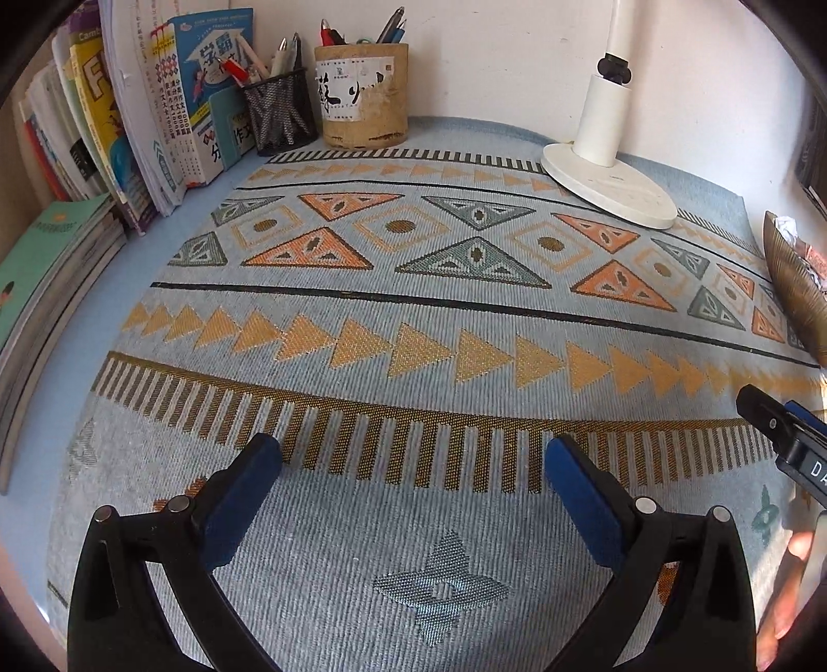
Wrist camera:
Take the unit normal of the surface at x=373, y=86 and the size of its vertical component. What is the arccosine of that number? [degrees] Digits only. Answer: 88
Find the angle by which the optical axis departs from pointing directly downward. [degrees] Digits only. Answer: 37
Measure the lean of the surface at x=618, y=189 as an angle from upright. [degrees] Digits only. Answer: 89
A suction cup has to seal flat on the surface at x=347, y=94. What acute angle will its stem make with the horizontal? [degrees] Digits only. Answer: 2
